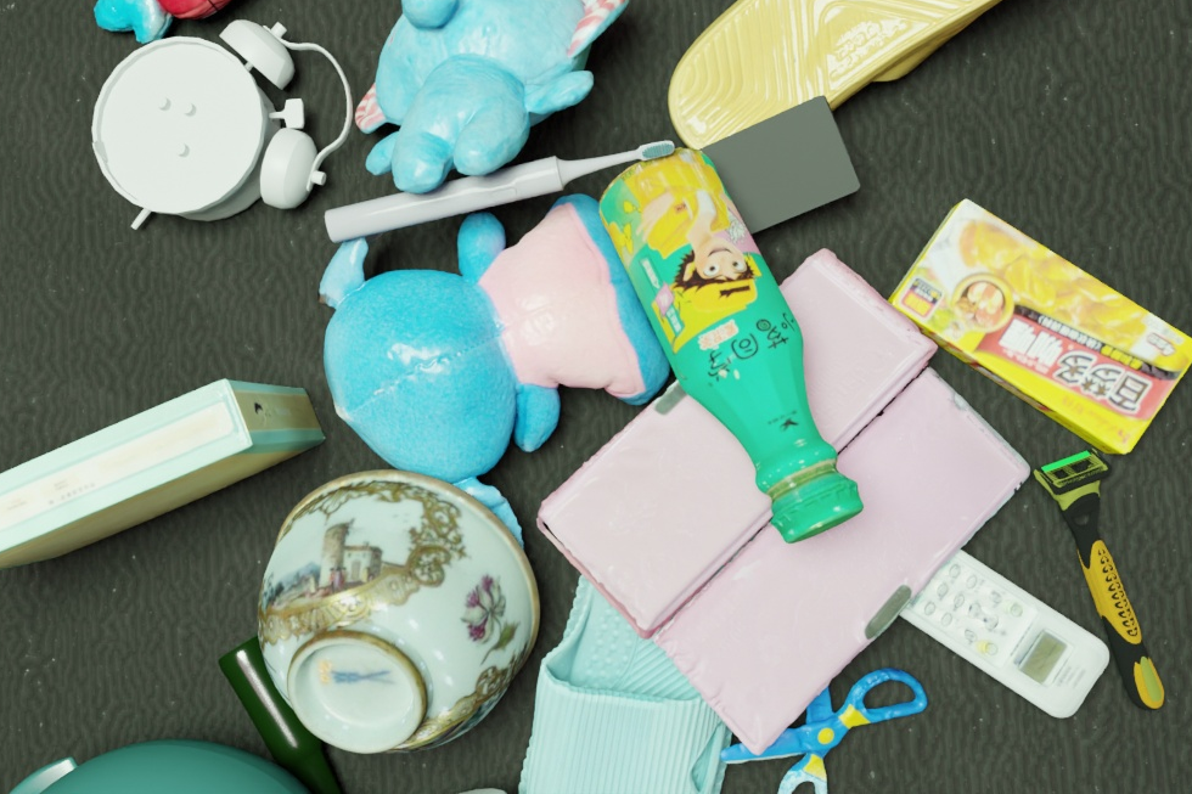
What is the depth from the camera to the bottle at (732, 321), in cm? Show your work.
Edge pixels: (643, 161), (827, 530)
Real size across the view ≈ 21.4 cm
Size in the image = √((827 − 643)² + (530 − 161)²) = 412 px
Focal length ≈ 1120 px
Distance from the camera = focal length × real size / size in the image = 1120 × 21.4 / 412 = 58.2 cm
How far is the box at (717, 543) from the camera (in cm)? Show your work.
Edge pixels: (637, 633), (934, 343)
Real size across the view ≈ 22.6 cm
Size in the image = √((934 − 637)² + (633 − 343)²) = 415 px
Distance from the camera = focal length × real size / size in the image = 1120 × 22.6 / 415 = 61.0 cm
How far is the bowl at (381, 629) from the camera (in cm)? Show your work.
Edge pixels: (397, 470), (397, 752)
Real size across the view ≈ 15.1 cm
Size in the image = 752 − 470 = 282 px
Distance from the camera = focal length × real size / size in the image = 1120 × 15.1 / 282 = 60.0 cm
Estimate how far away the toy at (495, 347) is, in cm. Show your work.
Edge pixels: (324, 367), (669, 367)
Real size across the view ≈ 19.7 cm
Size in the image = 669 − 324 = 345 px
Distance from the camera = focal length × real size / size in the image = 1120 × 19.7 / 345 = 64.0 cm
